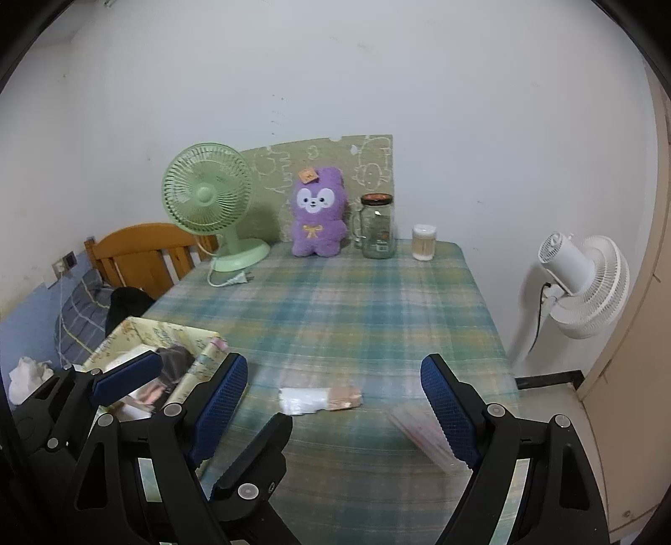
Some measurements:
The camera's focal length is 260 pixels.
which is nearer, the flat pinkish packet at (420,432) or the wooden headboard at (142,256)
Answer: The flat pinkish packet
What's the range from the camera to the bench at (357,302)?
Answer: 45.7 centimetres
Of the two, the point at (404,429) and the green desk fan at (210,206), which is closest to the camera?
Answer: The point at (404,429)
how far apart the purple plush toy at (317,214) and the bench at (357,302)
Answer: 24.7 centimetres
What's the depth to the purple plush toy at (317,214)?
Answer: 58.3 centimetres
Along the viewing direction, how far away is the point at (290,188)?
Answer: 65.6 centimetres
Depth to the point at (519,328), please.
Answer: 74.3 centimetres
